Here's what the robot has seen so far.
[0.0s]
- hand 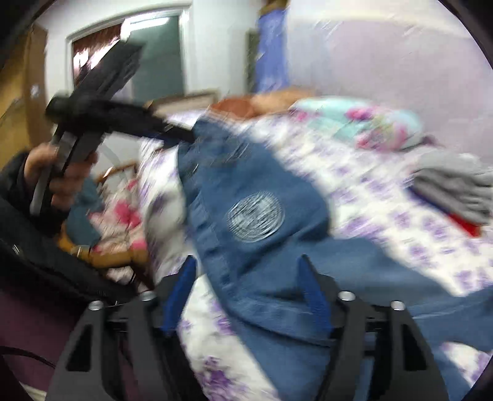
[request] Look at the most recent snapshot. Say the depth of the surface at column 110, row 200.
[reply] 24.5 inches
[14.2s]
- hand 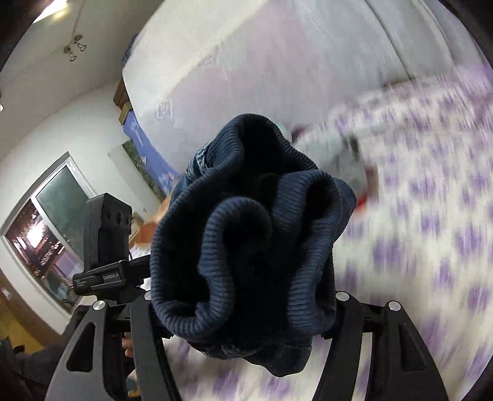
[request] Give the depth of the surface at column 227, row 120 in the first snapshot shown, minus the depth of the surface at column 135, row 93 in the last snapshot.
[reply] -10.1 inches
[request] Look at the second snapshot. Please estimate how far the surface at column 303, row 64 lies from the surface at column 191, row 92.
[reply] 22.5 inches
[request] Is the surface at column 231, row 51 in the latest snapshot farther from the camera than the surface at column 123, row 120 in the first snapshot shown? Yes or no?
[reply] yes
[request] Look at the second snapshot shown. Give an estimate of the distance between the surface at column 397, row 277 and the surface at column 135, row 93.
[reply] 63.3 inches
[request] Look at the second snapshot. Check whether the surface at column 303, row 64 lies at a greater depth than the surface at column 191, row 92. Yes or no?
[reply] no
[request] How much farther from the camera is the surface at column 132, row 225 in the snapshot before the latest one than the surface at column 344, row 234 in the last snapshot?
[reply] 12.0 inches
